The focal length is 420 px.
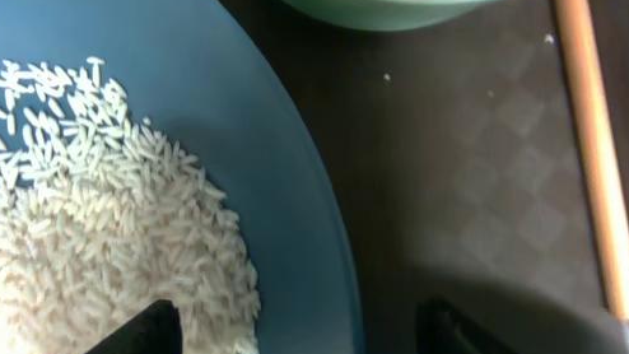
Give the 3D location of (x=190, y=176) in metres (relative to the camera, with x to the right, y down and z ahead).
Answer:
(-0.034, 0.000, 0.111)

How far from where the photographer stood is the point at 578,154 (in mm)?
131

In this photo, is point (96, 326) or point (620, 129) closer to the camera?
point (96, 326)

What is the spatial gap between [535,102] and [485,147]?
21 mm

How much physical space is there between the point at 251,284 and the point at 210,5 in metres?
0.070

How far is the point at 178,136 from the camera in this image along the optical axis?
111 millimetres

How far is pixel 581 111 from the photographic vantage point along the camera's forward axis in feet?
0.426

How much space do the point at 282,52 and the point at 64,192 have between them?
0.243 ft

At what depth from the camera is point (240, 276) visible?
0.363 feet

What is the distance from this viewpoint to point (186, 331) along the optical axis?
0.109 metres

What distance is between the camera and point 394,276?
0.126 m

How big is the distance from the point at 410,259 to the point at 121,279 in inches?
3.26

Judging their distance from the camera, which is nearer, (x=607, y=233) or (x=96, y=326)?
(x=96, y=326)

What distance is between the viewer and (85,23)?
10.3 centimetres

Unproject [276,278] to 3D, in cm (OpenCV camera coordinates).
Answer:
(-1.0, 2.6, 10.5)

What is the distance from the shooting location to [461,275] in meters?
0.128

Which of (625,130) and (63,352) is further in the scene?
(625,130)

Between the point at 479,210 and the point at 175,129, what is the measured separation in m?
0.093

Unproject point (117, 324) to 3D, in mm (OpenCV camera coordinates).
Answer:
(-52, 39, 107)

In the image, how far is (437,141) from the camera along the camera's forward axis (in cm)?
12.8

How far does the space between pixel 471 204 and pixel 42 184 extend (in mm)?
124
